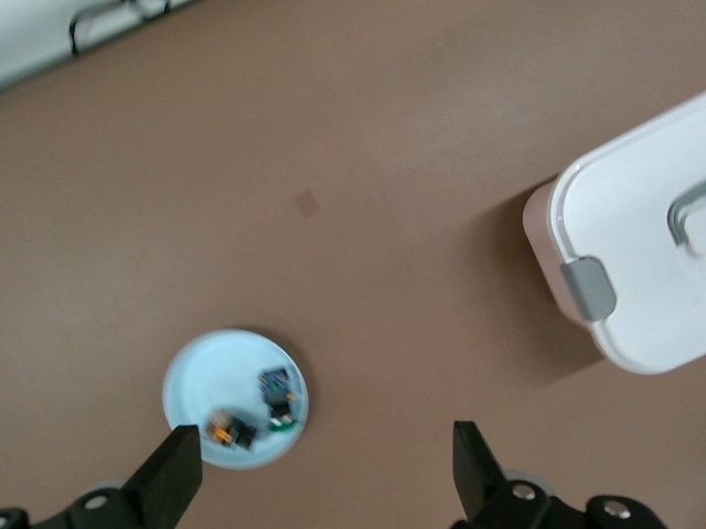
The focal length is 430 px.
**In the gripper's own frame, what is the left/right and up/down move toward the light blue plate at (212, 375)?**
Move 182 mm to the left and 114 mm down.

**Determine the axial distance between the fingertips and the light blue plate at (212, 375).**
392 mm in the pointing direction.

